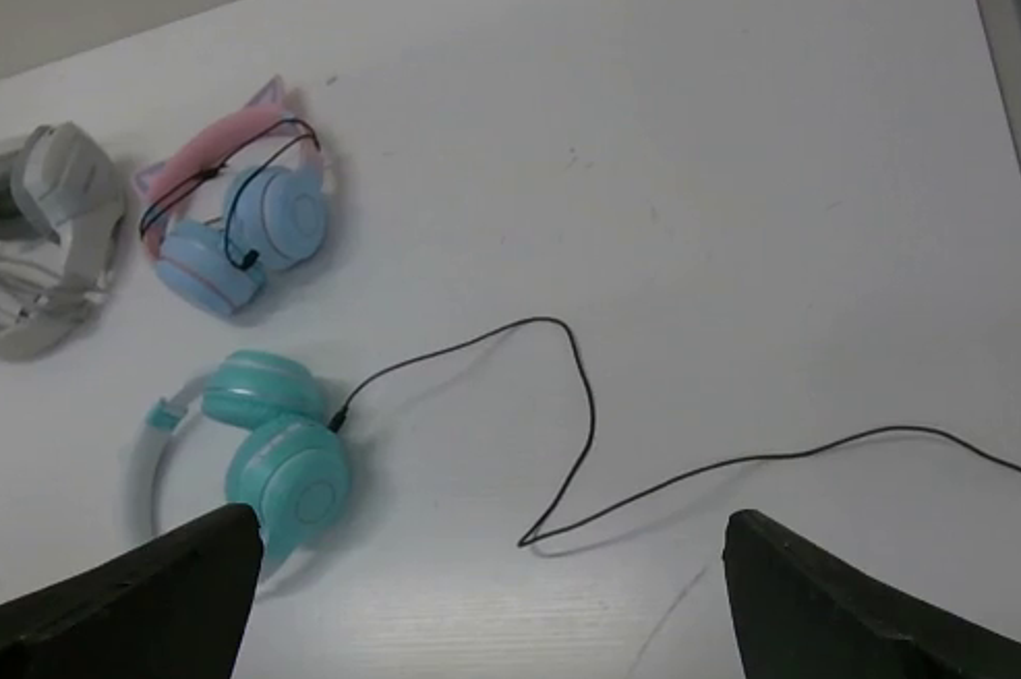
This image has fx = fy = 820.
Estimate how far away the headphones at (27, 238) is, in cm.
74.4
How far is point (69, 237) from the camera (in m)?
0.714
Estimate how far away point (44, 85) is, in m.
0.901
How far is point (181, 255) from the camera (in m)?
0.631
